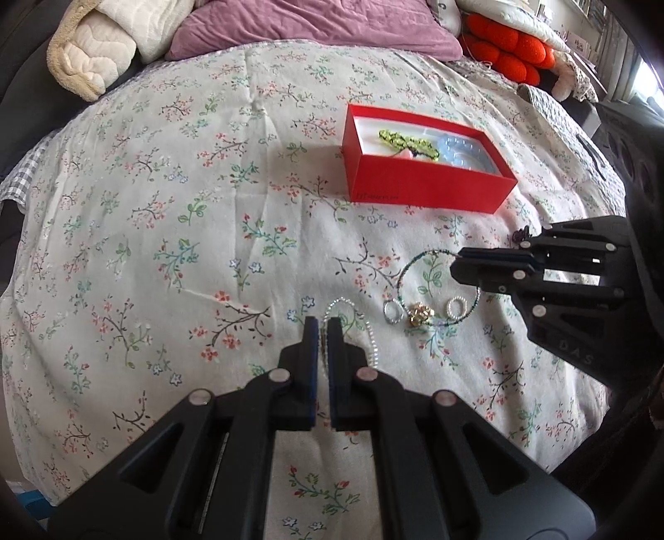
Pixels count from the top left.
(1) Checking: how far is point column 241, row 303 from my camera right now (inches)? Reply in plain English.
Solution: The photo places point column 241, row 303 at a depth of 6.9 inches.
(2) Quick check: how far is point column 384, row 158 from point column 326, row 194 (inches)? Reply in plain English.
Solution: Going straight from point column 384, row 158 to point column 326, row 194 covers 2.7 inches.
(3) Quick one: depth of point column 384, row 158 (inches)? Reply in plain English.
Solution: From the viewpoint of this photo, point column 384, row 158 is 7.4 inches away.
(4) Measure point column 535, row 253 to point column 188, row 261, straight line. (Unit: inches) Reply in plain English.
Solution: The direct distance between point column 535, row 253 and point column 188, row 261 works out to 9.8 inches.
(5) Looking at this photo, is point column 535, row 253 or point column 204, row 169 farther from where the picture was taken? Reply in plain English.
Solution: Checking point column 535, row 253 against point column 204, row 169, the farther from the camera turns out to be point column 204, row 169.
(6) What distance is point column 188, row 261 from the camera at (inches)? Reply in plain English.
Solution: The range from the camera to point column 188, row 261 is 7.4 inches.
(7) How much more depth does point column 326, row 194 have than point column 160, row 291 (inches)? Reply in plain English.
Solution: Relative to point column 160, row 291, point column 326, row 194 is further back by 2.4 inches.
